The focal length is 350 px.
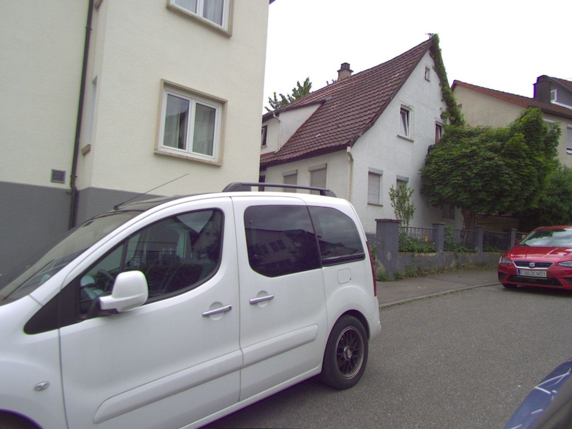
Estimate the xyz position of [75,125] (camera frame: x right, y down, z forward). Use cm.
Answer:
(-406, -165, 653)

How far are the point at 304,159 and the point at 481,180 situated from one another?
5.77 m

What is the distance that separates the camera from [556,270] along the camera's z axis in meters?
7.63

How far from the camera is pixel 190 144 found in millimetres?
7196

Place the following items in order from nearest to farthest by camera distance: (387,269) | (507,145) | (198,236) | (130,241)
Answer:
1. (130,241)
2. (198,236)
3. (387,269)
4. (507,145)

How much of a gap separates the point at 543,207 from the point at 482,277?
22.8 ft

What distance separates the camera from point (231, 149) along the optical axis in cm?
782

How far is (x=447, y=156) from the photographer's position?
12.6m

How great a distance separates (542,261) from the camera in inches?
310

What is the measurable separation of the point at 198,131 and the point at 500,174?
31.3ft

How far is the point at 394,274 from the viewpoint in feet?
32.6

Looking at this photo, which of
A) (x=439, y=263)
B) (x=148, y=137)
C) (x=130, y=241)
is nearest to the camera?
(x=130, y=241)

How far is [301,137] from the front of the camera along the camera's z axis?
1480 cm

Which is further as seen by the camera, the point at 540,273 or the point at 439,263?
the point at 439,263

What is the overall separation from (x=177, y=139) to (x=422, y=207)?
9.87 m

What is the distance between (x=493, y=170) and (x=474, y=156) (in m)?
0.76

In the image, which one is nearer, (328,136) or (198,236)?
(198,236)

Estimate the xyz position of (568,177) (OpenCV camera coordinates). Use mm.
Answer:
(10865, -1388, 14554)

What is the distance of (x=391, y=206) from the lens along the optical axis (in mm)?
12524

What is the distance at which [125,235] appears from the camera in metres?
2.07

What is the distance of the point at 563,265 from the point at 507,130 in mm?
6171

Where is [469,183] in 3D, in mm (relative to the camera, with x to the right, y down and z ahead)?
(5983, -995, 12086)

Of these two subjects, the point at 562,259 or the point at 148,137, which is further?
the point at 562,259
